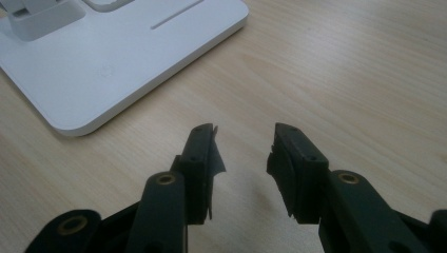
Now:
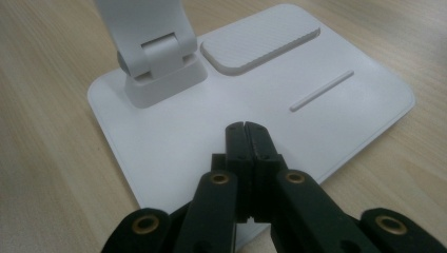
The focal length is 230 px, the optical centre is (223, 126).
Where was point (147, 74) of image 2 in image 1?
[24, 10]
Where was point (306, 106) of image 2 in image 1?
[163, 25]
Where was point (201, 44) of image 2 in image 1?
out of view
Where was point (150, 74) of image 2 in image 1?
[27, 10]
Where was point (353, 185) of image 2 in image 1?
[203, 73]
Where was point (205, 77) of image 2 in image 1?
[83, 15]
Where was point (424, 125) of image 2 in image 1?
[260, 31]
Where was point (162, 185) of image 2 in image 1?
[50, 87]
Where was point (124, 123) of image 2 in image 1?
[16, 54]
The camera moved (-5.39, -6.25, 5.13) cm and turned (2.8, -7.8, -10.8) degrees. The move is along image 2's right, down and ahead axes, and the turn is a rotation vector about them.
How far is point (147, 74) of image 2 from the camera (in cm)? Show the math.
In image 1: (24, 10)
Lens distortion: small
Corrected for the turn = (24, 10) rotated by (-2.8, 7.8, 10.8) degrees = (97, 5)
Parallax in y = 5 - 74 = -69 px
Pixels from centre = 5 - 126 = -121 px
Depth = (focal length · move down - pixels from centre · move ahead) / parallax = (230 · (-6.25) - (-121) · 5.13) / (-69) = (-1437.5 - (-620.73)) / (-69) = -816.77 / (-69) = 11.8 cm
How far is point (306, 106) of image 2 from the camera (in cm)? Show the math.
In image 1: (163, 25)
Lens distortion: small
Corrected for the turn = (163, 25) rotated by (-2.8, 7.8, 10.8) degrees = (214, 34)
Parallax in x = 214 - 306 = -92 px
Pixels from centre = 214 - 223 = -9 px
Depth = (focal length · move right - pixels from centre · move ahead) / parallax = (230 · (-5.39) - (-9) · 5.13) / (-92) = (-1239.7 - (-46.17)) / (-92) = -1193.53 / (-92) = 13.0 cm
